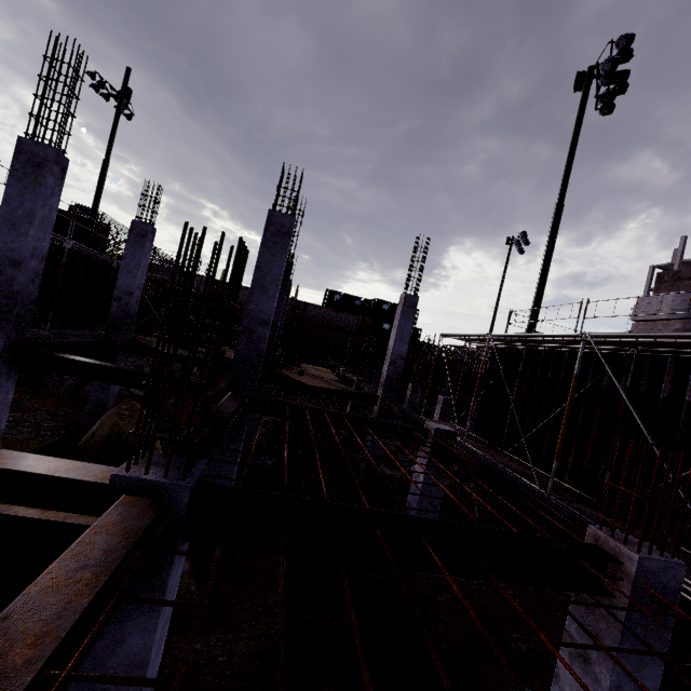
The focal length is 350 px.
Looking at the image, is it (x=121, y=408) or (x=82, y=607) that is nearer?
(x=82, y=607)

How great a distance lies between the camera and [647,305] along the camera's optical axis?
12000 millimetres

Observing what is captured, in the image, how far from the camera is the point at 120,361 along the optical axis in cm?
1208

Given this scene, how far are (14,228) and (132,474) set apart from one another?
7249 millimetres

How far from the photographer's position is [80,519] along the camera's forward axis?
2852mm

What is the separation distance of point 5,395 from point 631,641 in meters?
11.0

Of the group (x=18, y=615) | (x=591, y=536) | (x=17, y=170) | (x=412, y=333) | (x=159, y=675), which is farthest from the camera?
(x=412, y=333)

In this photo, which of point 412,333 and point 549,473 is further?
point 412,333

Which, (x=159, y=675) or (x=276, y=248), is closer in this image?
(x=159, y=675)

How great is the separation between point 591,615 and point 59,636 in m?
4.91

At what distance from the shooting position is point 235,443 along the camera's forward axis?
7703 millimetres

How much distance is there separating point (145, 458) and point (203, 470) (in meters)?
0.51

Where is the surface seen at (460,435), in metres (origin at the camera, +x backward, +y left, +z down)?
(-13.56, -4.51, 3.54)

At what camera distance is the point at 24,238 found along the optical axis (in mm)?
6938

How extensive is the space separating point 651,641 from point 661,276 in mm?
13126

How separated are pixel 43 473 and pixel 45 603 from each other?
147 centimetres

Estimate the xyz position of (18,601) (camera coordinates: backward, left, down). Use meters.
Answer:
(-1.64, 1.55, 1.21)

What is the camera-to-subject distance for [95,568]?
6.36 ft

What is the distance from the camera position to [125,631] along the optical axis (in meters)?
2.75

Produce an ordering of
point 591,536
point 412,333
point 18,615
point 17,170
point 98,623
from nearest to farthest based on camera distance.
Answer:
point 18,615, point 98,623, point 591,536, point 17,170, point 412,333

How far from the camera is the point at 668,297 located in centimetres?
1134

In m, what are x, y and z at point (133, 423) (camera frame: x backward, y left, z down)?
(-8.92, 5.48, 2.02)

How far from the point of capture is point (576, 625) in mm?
3965
